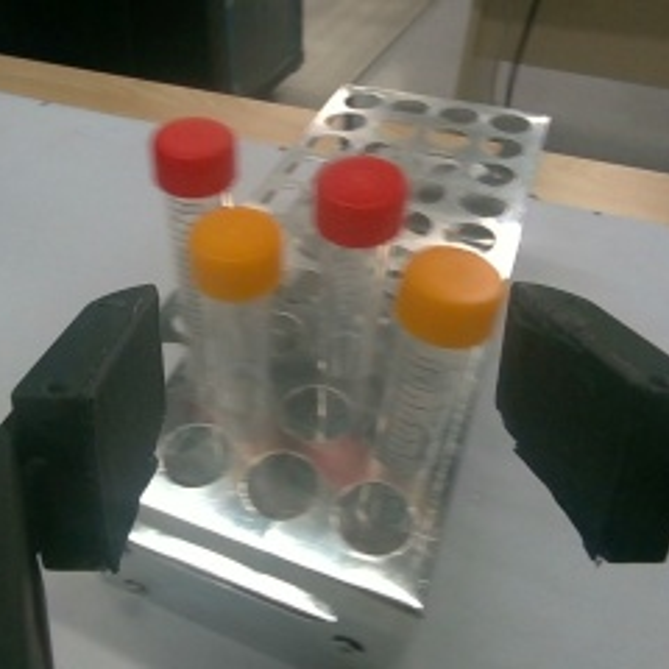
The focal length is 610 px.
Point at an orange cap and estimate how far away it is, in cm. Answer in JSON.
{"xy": [452, 285], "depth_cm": 11.6}
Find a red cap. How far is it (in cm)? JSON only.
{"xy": [193, 146], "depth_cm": 14.3}
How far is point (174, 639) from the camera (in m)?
0.191
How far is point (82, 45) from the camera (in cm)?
125.1
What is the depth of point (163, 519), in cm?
14.6
